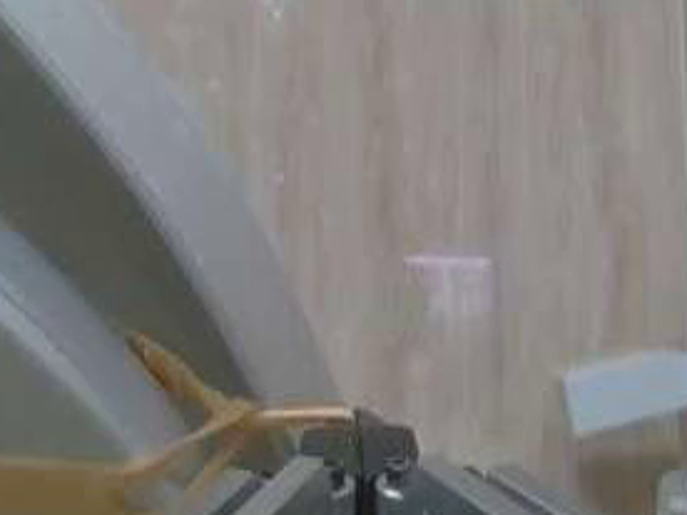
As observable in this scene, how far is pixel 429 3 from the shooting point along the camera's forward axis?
0.81 meters

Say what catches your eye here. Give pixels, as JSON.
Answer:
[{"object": "thin yellow strap", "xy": [63, 471]}]

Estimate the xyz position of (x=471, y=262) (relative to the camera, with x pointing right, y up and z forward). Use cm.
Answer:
(12.3, -0.2, 78.1)

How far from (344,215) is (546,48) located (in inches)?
9.30

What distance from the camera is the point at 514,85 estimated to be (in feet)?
2.62

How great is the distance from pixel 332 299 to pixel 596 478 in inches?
10.85

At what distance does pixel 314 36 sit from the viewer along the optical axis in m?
0.82

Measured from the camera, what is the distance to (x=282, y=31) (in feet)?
2.68

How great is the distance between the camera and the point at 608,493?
29.67 inches

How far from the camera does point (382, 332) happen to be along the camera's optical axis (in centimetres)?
77.8

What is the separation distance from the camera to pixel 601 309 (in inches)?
30.02

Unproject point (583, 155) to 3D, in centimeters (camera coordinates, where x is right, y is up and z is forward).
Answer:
(23.3, 7.6, 78.5)

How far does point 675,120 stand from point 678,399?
244mm

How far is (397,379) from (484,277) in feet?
0.36

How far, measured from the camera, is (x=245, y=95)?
2.660ft
